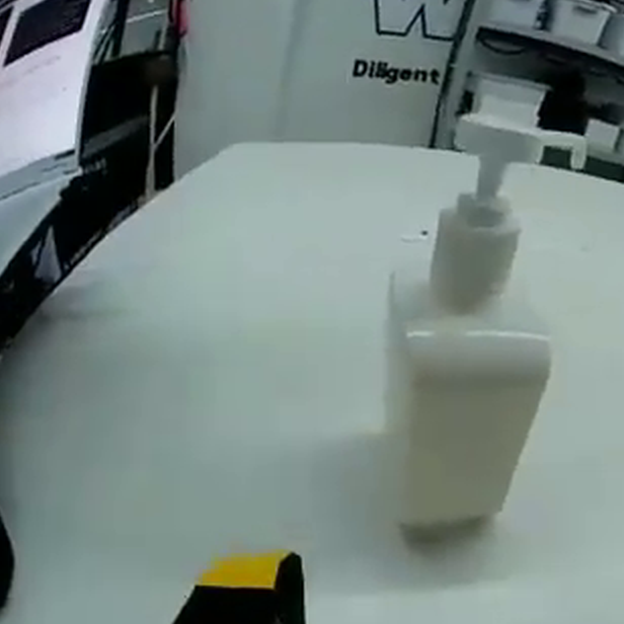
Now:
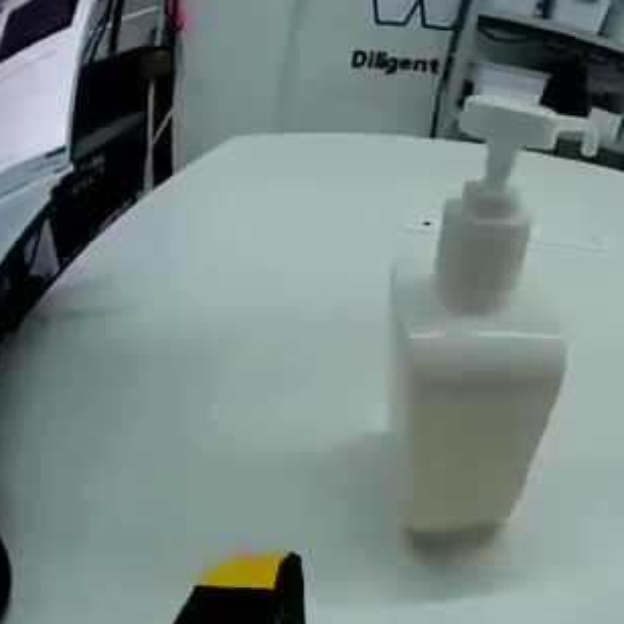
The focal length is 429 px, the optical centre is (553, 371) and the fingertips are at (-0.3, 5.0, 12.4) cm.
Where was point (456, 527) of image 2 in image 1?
[447, 521]
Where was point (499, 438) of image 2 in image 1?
[489, 434]
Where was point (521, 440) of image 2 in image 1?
[509, 436]
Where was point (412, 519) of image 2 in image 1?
[406, 514]
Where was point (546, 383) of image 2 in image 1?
[533, 380]
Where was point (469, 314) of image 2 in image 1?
[462, 317]
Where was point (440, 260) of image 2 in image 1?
[435, 266]
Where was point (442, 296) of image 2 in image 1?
[437, 300]
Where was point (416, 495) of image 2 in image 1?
[410, 491]
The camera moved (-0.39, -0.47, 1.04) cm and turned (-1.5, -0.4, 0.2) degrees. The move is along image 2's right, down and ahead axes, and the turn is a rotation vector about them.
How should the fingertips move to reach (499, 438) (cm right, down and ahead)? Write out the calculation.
Same point in image 1: (489, 434)
Lens distortion: small
Without the rotation = (489, 434) rotated by (1.5, 0.4, -0.2) degrees = (492, 423)
Parallax in y = 423 - 438 = -15 px
Pixels from centre = 423 - 371 = 52 px
Depth = (focal length × move down - pixels from centre × move ahead) / parallax = (429 × (-0.47) - 52 × 1.04) / (-15) = (-201.63 - 54.08) / (-15) = -255.71 / (-15) = 17.0 cm
Right of the camera = (x - centre x) × depth / focal length = (499 - 553) × 17.0 / 429 = -2.1 cm
Down from the camera = (y - centre y) × depth / focal length = (438 - 371) × 17.0 / 429 = 2.7 cm
Offset = (right, down, depth) - fingertips = (-2.1, 2.7, 17.0) - (-0.3, 5.0, 12.4) = (-1.8, -2.3, 4.6) cm
Between the fingers? no
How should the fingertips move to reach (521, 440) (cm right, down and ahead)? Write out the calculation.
Same point in image 1: (509, 436)
Lens distortion: small
Without the rotation = (509, 436) rotated by (1.5, 0.4, -0.2) degrees = (512, 425)
Parallax in y = 425 - 440 = -15 px
Pixels from centre = 425 - 371 = 54 px
Depth = (focal length × move down - pixels from centre × move ahead) / parallax = (429 × (-0.47) - 54 × 1.04) / (-15) = (-201.63 - 56.16) / (-15) = -257.79 / (-15) = 17.2 cm
Right of the camera = (x - centre x) × depth / focal length = (521 - 553) × 17.2 / 429 = -1.3 cm
Down from the camera = (y - centre y) × depth / focal length = (440 - 371) × 17.2 / 429 = 2.8 cm
Offset = (right, down, depth) - fingertips = (-1.3, 2.8, 17.2) - (-0.3, 5.0, 12.4) = (-1.0, -2.2, 4.8) cm
Between the fingers? no
